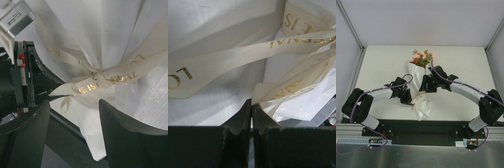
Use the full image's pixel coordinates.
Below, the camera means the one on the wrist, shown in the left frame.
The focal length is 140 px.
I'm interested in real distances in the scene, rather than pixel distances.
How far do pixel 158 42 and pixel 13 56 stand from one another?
0.186 metres

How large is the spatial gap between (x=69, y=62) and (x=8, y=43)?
0.406ft

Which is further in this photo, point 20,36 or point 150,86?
point 20,36

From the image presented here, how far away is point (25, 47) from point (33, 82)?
0.178ft

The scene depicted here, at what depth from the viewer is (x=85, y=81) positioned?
0.720 feet

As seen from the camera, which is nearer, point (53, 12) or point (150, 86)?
point (150, 86)

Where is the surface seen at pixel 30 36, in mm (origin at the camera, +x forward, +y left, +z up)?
(307, 123, 109)

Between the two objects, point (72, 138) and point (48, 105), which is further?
point (72, 138)

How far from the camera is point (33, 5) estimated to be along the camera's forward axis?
27.1 centimetres

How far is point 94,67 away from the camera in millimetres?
241

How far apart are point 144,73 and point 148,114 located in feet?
0.237

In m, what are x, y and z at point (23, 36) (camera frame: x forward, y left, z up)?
(0.321, 0.146, 0.115)

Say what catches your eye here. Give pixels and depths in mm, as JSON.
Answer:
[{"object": "knot", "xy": [103, 77], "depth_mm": 212}]

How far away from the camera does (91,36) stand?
0.748 ft

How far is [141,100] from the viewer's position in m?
0.218

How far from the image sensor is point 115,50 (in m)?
0.214

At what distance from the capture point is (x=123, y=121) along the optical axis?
0.087m

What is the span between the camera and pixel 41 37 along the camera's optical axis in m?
0.287
